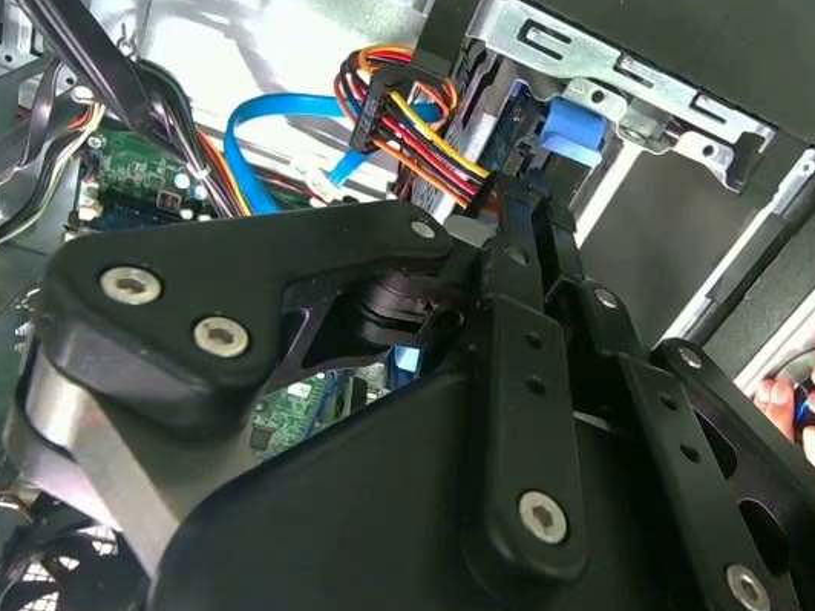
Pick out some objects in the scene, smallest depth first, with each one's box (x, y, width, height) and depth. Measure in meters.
- multicolored power cable: [335, 46, 152, 161], 0.164 m
- green circuit board: [98, 130, 87, 81], 0.304 m
- green circuit board: [251, 375, 80, 84], 0.404 m

